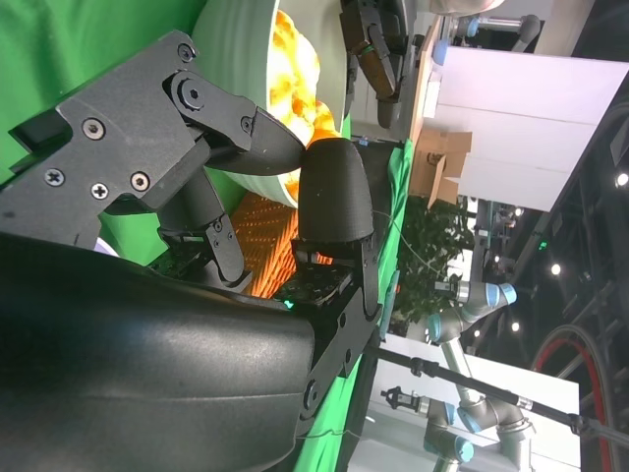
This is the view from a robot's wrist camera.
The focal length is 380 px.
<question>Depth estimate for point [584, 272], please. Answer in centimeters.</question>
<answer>435.7 centimeters</answer>
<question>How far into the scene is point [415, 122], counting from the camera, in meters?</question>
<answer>2.111 meters</answer>
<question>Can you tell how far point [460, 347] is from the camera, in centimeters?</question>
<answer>170.7 centimeters</answer>
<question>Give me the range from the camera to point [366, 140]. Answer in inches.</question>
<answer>56.7 inches</answer>
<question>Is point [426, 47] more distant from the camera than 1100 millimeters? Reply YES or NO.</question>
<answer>YES</answer>
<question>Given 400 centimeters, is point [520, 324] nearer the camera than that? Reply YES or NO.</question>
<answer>NO</answer>
